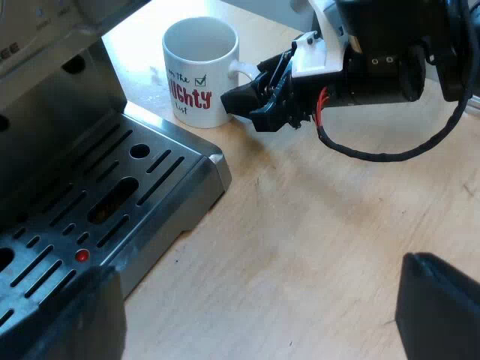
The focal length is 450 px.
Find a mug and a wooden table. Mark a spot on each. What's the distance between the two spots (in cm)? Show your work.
Mug: at (199, 71), depth ~ 46.2 cm
Wooden table: at (322, 225), depth ~ 45.6 cm
Gap across the image ~ 19.9 cm
Depth gap = 46.2 - 45.6 = 0.6 cm
Straight-line distance = sqrt(gap across the image**2 + depth gap**2) = sqrt(19.9**2 + 0.6**2) = 19.9 cm
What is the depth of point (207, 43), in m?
0.522
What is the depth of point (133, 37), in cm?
63.1
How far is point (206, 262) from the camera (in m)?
0.426
